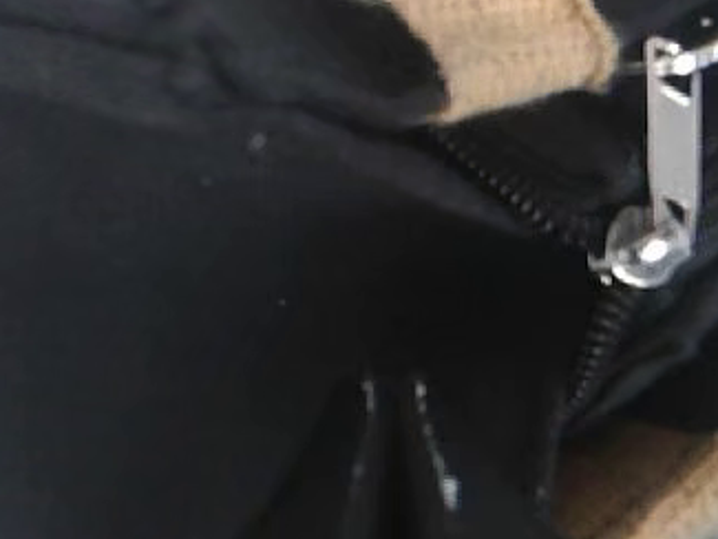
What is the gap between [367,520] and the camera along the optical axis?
9.6cm

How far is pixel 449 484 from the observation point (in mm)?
99

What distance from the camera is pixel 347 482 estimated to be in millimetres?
101

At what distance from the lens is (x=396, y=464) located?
0.104 metres

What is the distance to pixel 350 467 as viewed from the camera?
0.340ft
